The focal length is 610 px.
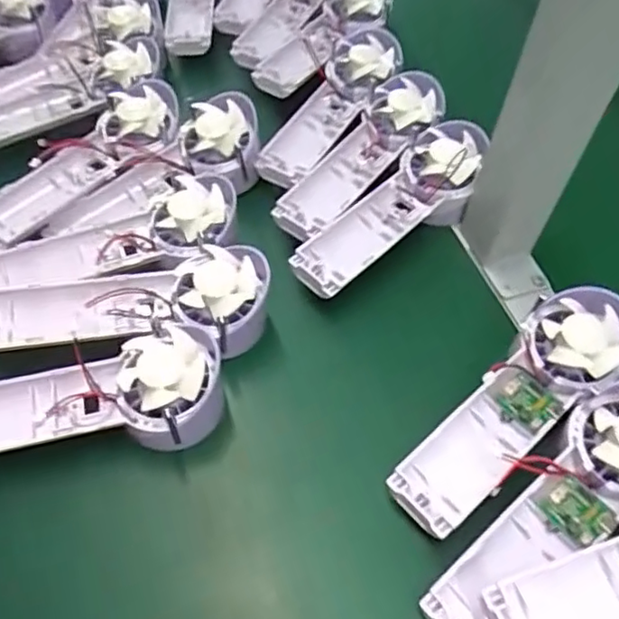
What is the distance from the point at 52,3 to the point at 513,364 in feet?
1.686

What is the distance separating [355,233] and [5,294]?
22.7cm

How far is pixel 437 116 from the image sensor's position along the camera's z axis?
0.468 m

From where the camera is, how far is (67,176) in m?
0.448

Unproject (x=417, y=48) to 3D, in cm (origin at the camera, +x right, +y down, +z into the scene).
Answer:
(19.7, -47.8, 111.5)

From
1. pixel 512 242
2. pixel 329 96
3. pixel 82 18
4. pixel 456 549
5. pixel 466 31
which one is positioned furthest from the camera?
pixel 466 31

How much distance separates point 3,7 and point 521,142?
1.577ft

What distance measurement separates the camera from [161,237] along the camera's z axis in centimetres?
41.1

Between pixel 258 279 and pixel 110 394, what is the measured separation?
0.367 feet

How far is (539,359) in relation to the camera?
37.0cm

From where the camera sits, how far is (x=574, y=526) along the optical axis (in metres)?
0.313

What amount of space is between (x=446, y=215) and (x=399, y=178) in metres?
0.045

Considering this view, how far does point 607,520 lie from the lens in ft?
1.043

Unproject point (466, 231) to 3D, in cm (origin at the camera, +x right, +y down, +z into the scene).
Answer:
(11.8, -5.9, 46.1)

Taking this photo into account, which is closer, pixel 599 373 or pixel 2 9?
pixel 599 373

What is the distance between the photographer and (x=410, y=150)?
1.530ft

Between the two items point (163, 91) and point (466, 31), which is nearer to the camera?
point (163, 91)

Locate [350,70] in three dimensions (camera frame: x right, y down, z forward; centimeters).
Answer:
(3.5, -20.2, 51.6)

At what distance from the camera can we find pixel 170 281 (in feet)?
1.260

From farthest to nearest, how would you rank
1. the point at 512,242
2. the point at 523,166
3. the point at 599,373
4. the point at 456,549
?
the point at 512,242
the point at 523,166
the point at 599,373
the point at 456,549

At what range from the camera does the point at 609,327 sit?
0.359 meters

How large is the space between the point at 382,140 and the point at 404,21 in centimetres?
68.7

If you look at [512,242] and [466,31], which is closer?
[512,242]
